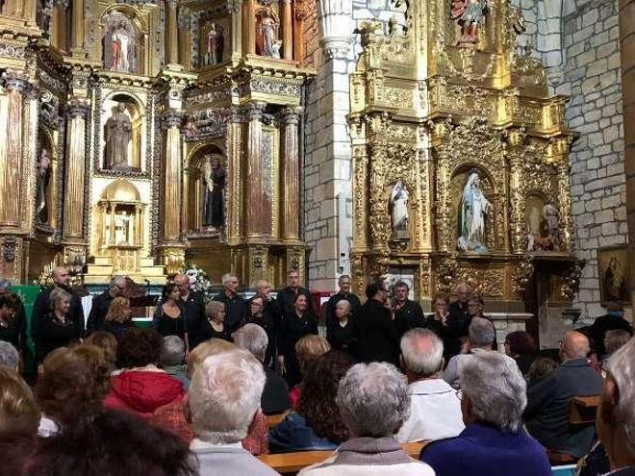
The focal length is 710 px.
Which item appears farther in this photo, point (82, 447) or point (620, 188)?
point (620, 188)

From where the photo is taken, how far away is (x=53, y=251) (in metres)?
12.0

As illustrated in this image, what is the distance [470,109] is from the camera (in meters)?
13.2

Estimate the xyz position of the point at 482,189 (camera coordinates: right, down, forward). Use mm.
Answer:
(3007, -879, 13185)

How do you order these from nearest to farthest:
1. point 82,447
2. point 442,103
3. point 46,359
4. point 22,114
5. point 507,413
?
point 82,447 → point 507,413 → point 46,359 → point 22,114 → point 442,103

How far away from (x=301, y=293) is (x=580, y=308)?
7.26 m

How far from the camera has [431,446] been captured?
2.92 metres

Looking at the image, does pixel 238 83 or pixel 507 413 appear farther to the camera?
pixel 238 83

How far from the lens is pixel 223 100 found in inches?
515

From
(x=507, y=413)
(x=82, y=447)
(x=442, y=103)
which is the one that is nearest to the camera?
(x=82, y=447)

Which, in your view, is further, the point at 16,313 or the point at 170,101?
the point at 170,101

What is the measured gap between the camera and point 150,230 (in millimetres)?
13387

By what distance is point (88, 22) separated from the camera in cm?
1315

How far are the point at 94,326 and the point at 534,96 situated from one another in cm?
971

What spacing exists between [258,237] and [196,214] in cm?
175

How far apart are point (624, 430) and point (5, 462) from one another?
120 centimetres

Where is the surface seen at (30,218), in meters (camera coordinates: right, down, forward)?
(-4.41, -0.30, 10.70)

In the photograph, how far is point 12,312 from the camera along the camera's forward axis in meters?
7.05

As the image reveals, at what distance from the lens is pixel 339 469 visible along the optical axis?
2499 millimetres

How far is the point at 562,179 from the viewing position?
46.0ft

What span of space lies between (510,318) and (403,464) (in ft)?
34.8

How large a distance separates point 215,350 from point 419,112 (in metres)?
10.4

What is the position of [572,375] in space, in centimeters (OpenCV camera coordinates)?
(165, 89, 469)
